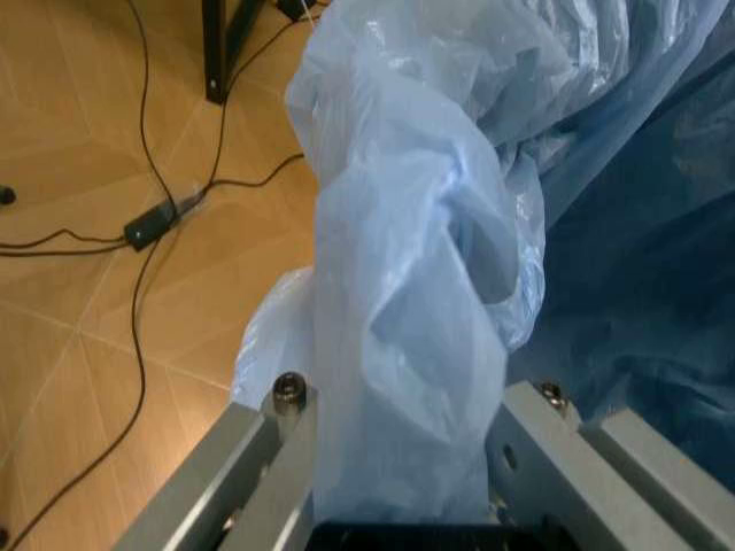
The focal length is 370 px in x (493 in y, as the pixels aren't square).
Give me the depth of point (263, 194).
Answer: 1114 mm
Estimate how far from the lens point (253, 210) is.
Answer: 1084 mm
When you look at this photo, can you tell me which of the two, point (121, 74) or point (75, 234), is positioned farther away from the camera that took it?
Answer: point (121, 74)
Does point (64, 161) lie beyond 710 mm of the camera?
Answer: yep
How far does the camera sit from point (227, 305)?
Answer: 956 mm
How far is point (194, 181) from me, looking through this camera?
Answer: 1061 mm
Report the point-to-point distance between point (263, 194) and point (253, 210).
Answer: 55 mm
